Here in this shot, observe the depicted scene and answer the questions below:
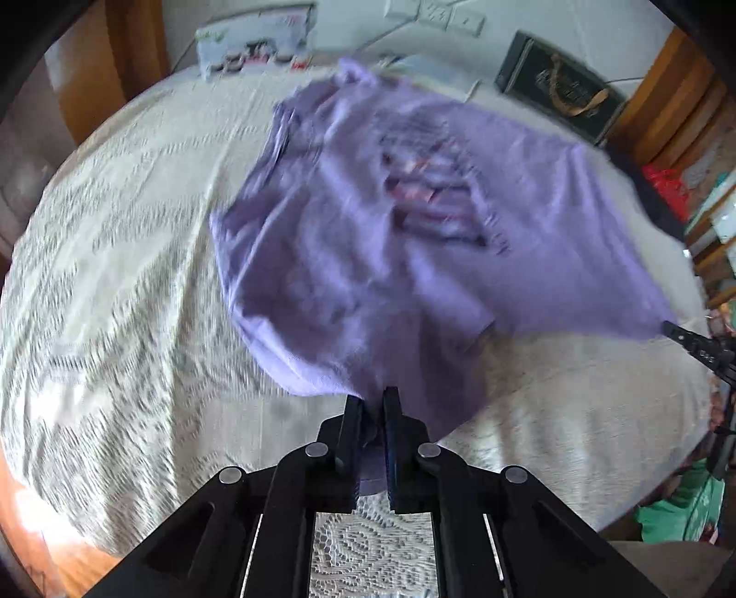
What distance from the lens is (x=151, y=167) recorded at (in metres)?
0.256

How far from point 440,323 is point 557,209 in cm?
24.7

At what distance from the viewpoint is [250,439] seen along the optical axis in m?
0.176

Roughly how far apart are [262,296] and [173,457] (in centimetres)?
14.8

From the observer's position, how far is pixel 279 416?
0.181 m

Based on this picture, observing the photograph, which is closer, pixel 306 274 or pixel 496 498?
pixel 496 498

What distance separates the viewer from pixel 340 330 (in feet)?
0.553

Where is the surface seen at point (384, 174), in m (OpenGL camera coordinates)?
(0.011, 0.140, -0.251)

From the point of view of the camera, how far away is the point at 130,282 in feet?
0.662

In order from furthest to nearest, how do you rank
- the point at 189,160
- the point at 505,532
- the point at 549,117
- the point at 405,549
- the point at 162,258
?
the point at 549,117 → the point at 189,160 → the point at 162,258 → the point at 405,549 → the point at 505,532

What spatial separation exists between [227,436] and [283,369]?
0.267 ft

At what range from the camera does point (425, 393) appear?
0.163 m

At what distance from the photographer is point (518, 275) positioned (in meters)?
0.236

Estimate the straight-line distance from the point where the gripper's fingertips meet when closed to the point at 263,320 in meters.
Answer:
0.079

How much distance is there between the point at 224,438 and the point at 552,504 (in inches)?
7.94

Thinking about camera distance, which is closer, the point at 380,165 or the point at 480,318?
the point at 480,318

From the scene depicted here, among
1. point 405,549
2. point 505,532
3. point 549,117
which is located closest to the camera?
point 505,532

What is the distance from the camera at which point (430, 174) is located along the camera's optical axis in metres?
0.261

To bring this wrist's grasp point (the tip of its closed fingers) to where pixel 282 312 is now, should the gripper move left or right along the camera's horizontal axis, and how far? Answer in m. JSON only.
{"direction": "left", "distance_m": 0.058}

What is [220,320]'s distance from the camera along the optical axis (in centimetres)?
20.3

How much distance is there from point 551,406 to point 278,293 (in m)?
0.240

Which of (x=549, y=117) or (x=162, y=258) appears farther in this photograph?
(x=549, y=117)

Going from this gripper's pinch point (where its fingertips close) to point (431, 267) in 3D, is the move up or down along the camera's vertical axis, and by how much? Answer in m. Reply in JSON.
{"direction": "up", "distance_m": 0.075}

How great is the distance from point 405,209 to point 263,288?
139 millimetres

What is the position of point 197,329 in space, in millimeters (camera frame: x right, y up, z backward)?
(-143, -9, -199)

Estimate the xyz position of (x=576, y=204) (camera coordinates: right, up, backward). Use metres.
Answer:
(0.272, 0.152, -0.282)

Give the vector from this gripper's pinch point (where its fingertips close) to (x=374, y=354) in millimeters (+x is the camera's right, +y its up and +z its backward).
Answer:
(1, 15, -21)
